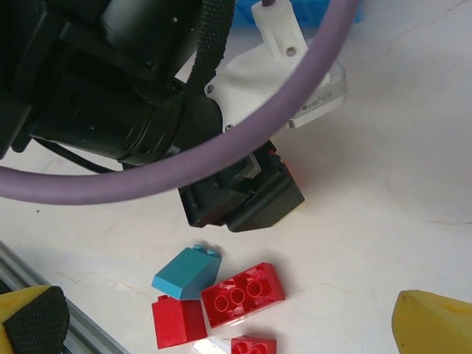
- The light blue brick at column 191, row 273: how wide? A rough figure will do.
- 4 cm
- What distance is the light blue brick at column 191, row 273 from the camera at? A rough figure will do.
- 29 cm
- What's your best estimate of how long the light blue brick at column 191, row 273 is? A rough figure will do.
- 6 cm
